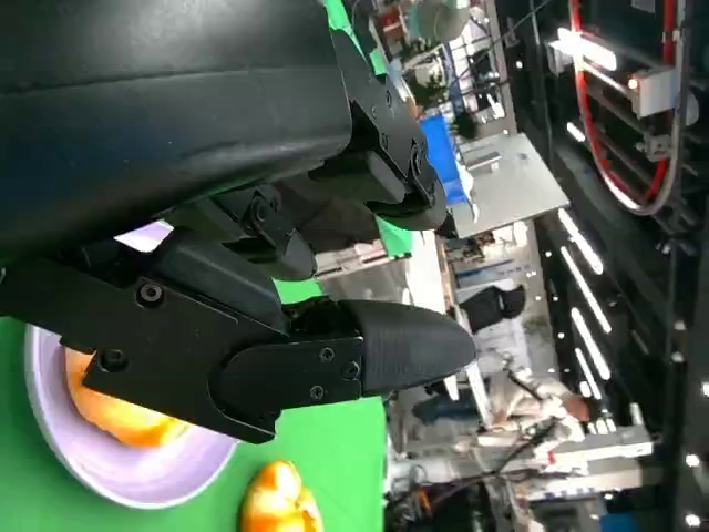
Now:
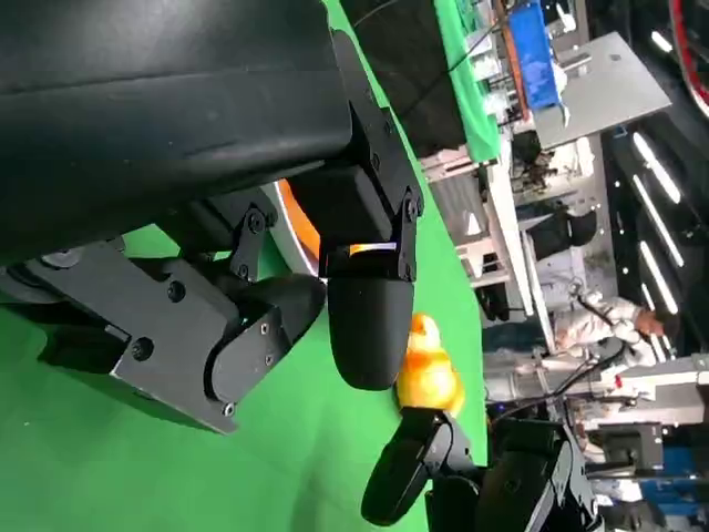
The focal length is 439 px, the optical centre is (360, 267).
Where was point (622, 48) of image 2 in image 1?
[528, 147]
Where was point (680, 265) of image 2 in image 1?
[608, 331]
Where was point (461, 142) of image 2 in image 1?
[375, 237]
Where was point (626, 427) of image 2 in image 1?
[563, 503]
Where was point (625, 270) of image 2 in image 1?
[560, 335]
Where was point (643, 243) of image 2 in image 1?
[574, 310]
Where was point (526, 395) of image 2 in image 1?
[464, 474]
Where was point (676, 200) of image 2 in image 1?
[599, 271]
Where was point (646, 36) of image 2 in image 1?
[562, 126]
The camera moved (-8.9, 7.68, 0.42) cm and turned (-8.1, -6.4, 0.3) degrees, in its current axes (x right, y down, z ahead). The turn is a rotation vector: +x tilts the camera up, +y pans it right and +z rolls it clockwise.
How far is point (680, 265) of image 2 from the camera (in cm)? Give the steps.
Same point in image 1: (608, 331)
Lens distortion: small
With the camera's turn undone = (608, 331) rotated by (8.1, 6.4, -0.3) degrees = (674, 269)
Shift in x = 674 - 680 = -6 px, too small to triangulate
Depth by eye: about 526.9 cm
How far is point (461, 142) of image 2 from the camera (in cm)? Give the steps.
Same point in image 1: (375, 237)
Lens distortion: small
With the camera's turn undone = (375, 237) rotated by (8.1, 6.4, -0.3) degrees = (425, 173)
Shift in x = 425 - 461 = -36 px
Pixels from centre = 425 - 360 = 65 px
Depth = (focal length * move right - pixels from centre * move ahead) / shift = (439 * (-8.9) - 65 * 0.42) / (-36) = (-3907.1 - 27.3) / (-36) = -3934.4 / (-36) = 109.3 cm
